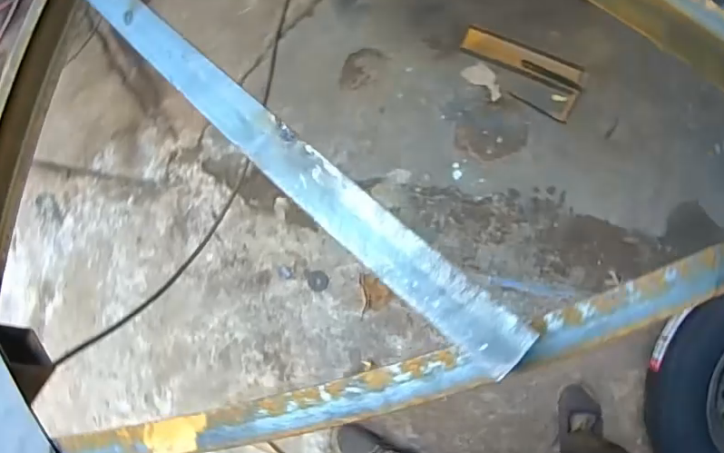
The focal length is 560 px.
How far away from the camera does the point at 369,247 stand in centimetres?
35.0

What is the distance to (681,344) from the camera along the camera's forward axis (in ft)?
3.416

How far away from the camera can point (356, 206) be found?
14.11 inches

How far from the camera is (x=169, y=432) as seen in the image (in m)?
0.448

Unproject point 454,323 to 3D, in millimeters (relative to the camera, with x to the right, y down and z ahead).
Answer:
(55, 58, 328)

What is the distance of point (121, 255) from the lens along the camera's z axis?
5.401 feet

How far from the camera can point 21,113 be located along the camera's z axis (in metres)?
0.655

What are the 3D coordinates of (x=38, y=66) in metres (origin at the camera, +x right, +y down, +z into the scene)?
(-0.459, -0.215, 0.667)

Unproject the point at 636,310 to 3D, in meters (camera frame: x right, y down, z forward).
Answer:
(0.196, 0.063, 0.365)

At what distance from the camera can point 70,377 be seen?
1603 millimetres

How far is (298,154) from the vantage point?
0.379 metres

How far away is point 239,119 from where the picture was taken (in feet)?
1.301
